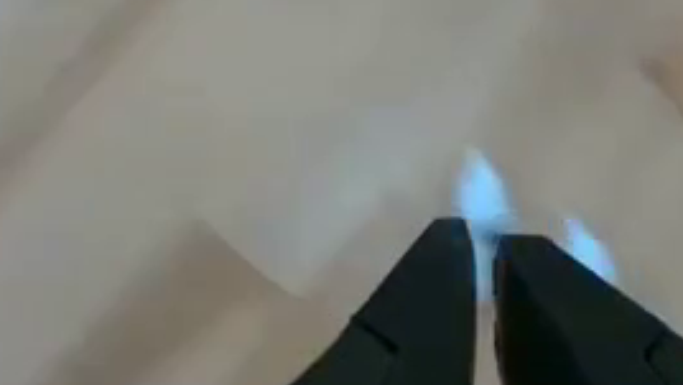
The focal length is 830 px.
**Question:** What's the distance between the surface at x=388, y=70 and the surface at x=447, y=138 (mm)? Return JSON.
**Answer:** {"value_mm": 31}

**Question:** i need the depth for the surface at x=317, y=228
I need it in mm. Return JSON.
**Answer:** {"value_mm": 274}

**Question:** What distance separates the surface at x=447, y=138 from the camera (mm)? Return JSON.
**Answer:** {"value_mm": 282}

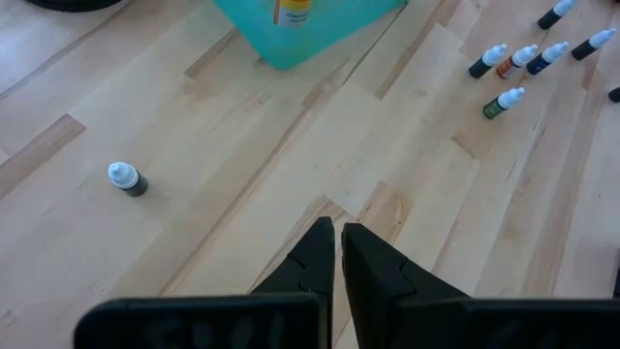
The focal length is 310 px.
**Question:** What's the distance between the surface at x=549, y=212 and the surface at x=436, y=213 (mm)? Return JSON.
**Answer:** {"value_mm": 142}

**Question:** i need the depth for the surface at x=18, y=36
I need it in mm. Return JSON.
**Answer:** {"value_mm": 282}

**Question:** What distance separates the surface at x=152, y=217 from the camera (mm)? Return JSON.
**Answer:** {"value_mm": 259}

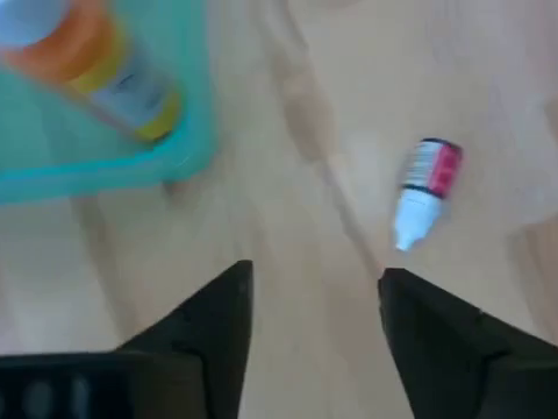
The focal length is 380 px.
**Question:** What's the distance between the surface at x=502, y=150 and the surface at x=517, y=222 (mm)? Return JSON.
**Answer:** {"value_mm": 33}

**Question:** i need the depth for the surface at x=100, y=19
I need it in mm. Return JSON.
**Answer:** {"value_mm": 107}

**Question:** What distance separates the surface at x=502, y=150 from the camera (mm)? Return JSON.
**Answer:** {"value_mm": 169}

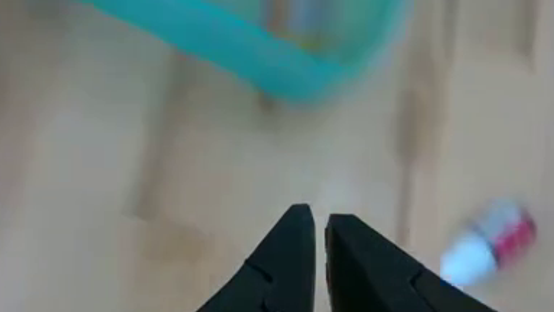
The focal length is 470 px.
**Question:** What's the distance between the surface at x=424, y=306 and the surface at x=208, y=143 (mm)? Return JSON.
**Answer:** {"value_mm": 154}

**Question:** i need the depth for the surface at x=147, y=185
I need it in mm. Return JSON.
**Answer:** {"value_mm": 201}

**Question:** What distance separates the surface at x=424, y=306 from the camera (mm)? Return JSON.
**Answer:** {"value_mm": 63}

